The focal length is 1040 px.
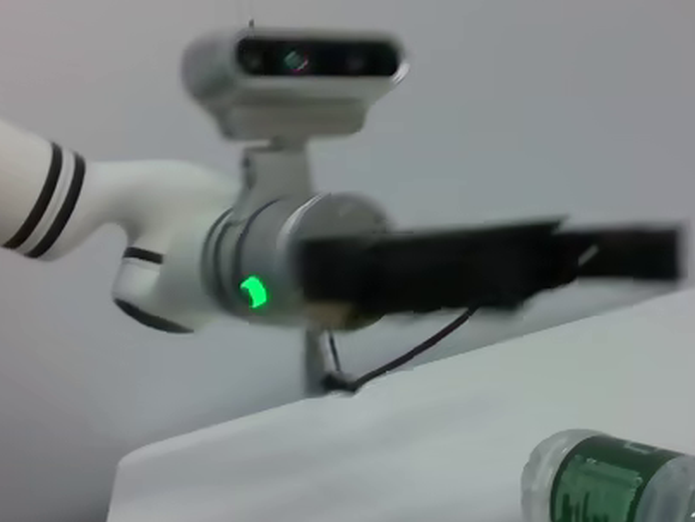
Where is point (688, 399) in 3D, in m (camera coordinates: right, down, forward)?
(0.225, 0.091, 0.671)

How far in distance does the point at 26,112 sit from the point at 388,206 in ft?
0.974

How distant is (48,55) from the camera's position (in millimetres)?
840

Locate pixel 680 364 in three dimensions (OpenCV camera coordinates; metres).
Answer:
(0.241, 0.075, 0.737)

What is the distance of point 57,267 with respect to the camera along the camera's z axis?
0.850m

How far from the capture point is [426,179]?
88.9cm

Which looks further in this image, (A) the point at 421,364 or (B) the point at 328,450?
(A) the point at 421,364

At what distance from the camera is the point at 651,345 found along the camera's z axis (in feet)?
2.606

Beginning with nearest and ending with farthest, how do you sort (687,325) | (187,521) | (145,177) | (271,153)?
(271,153) < (145,177) < (187,521) < (687,325)

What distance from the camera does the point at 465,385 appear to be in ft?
2.656

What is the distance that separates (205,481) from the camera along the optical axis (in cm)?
73.8

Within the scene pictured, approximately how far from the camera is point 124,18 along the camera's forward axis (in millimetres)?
844

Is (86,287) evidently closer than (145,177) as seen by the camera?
No

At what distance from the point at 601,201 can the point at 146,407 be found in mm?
429

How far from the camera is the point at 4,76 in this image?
0.837 metres

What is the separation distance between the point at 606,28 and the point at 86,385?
527mm

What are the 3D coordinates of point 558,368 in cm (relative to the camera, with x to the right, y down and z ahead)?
(16.3, 8.3, 79.3)

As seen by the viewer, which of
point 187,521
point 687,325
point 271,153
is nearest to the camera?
point 271,153

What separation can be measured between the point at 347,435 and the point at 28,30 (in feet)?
1.306

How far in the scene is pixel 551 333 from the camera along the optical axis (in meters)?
0.888

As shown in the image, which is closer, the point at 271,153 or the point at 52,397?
the point at 271,153

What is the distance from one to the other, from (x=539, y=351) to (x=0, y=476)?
449 millimetres

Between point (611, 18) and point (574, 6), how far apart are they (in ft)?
0.115
